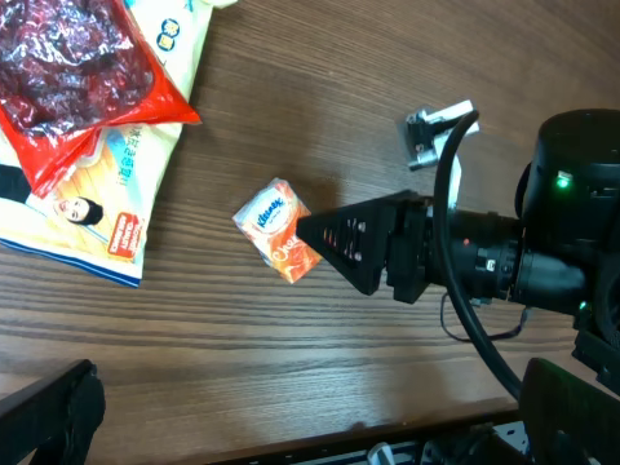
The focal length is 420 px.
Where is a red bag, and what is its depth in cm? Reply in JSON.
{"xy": [54, 58], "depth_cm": 22.2}
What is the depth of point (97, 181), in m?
0.253
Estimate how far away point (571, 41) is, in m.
0.487
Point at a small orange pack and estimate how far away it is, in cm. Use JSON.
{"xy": [266, 218], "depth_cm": 32.5}
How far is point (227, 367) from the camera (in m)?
0.364
